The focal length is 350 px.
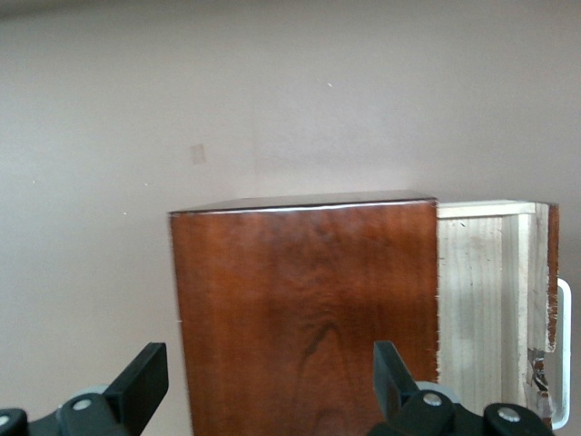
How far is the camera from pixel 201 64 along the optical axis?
1.765 ft

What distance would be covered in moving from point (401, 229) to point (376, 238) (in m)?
0.024

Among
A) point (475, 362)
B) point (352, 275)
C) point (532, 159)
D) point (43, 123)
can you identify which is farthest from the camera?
point (43, 123)

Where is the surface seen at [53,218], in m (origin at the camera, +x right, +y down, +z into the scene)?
(-0.427, -0.006, 0.619)

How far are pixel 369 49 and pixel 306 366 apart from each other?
1.389ft

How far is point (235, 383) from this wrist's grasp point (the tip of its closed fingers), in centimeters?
22.8

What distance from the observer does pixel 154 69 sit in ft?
1.812

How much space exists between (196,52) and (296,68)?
15.9 cm

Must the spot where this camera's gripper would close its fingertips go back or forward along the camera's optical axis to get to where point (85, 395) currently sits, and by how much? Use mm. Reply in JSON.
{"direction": "back", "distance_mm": 50}

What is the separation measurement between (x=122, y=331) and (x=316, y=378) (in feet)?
1.419

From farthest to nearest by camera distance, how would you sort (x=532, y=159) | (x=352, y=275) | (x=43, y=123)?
(x=43, y=123)
(x=532, y=159)
(x=352, y=275)

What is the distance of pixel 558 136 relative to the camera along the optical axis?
465mm

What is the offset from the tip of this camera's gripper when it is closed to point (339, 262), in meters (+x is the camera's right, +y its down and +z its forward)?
(0.053, -0.025, 0.162)

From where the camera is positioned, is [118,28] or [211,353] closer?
[211,353]

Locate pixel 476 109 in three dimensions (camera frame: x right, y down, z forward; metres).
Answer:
(0.250, -0.154, 0.478)

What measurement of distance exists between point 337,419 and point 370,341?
90mm

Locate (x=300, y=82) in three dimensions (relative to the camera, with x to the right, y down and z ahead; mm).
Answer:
(11, -205, 515)

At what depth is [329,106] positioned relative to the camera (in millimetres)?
513

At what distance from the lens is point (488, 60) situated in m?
0.468

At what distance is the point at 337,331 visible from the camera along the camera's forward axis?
335mm

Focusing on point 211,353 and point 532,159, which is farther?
point 532,159

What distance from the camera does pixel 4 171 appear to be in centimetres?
62.5

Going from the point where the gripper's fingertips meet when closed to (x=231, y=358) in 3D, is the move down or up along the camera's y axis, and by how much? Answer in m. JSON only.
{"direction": "down", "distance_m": 0.077}

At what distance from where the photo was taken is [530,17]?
453mm

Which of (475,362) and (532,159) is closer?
(475,362)

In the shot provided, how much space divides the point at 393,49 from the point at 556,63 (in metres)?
0.208

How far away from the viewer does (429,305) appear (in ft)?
1.039
